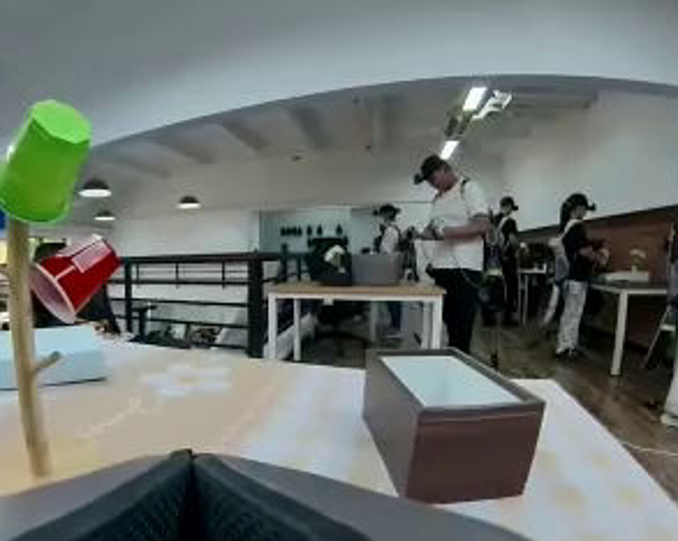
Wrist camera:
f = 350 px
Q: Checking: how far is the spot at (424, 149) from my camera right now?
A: ~5.503 metres
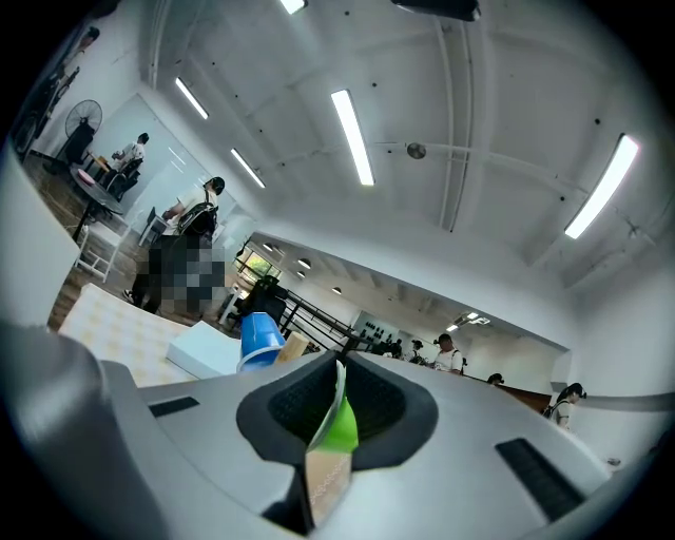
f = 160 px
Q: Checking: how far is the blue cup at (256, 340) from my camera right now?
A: ~0.168 metres
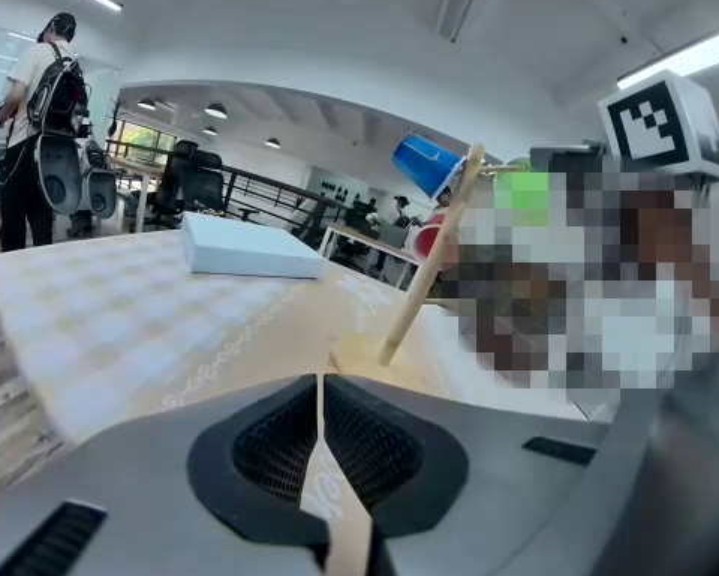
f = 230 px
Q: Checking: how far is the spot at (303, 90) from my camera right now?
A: ~2.215 metres
